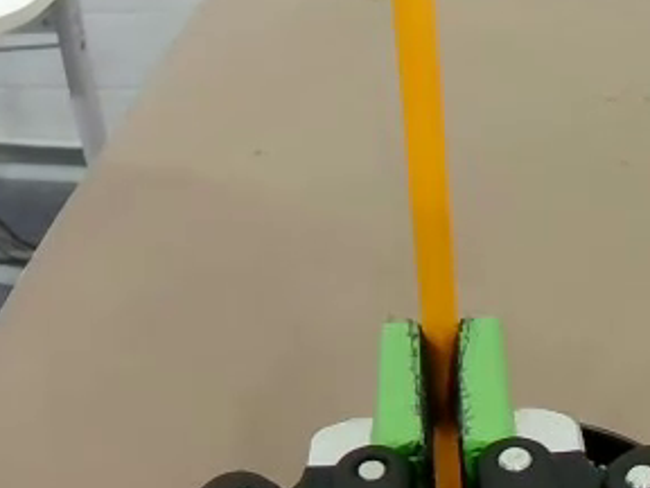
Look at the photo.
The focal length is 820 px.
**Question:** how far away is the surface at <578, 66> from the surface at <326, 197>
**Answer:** 210mm

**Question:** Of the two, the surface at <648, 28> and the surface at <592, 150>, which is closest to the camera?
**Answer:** the surface at <592, 150>

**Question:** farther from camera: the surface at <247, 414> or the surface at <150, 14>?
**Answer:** the surface at <150, 14>

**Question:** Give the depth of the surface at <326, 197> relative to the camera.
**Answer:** 415mm

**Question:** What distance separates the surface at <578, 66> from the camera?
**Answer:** 507mm

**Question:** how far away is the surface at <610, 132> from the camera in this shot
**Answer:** 445mm

